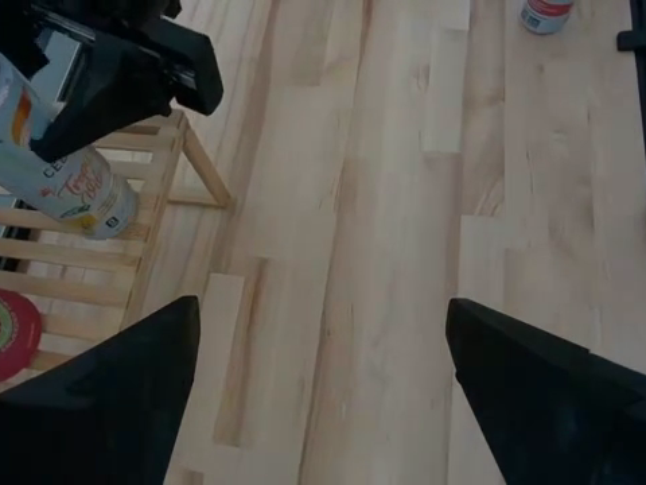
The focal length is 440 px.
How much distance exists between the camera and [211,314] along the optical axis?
0.482 metres

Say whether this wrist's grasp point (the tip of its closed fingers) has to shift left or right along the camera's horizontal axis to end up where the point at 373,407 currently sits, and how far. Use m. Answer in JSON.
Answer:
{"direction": "right", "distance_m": 0.048}

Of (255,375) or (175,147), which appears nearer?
(175,147)

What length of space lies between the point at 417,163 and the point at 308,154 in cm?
13.3

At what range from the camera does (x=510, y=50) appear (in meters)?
0.583

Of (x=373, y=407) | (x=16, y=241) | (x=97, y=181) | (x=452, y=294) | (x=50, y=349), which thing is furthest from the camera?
(x=452, y=294)

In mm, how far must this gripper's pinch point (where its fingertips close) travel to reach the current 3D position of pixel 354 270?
385

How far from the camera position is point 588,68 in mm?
567

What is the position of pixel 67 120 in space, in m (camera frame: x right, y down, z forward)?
(-0.139, -0.067, 0.227)

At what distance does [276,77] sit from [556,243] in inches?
15.84

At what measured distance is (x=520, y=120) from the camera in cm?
54.7

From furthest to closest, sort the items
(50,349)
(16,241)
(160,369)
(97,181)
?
(16,241)
(50,349)
(97,181)
(160,369)

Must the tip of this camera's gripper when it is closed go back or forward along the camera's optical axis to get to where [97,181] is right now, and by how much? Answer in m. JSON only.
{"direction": "forward", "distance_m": 0.178}

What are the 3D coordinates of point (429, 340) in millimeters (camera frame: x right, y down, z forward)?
(111, 102, 464)

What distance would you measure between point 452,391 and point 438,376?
2.0 centimetres

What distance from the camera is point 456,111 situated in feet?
1.827

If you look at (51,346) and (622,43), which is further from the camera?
(622,43)

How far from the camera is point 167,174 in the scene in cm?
35.9

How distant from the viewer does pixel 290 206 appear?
524mm

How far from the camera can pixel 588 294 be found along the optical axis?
0.472 metres

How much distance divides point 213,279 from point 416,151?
0.288 meters

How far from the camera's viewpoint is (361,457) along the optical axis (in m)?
0.427

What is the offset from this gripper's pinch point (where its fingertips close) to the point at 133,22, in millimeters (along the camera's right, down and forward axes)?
(-113, -149, 137)

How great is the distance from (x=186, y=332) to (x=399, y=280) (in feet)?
1.352

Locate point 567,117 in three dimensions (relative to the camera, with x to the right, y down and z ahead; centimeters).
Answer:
(29.3, -15.0, 54.5)

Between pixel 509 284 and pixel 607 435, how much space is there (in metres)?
0.446
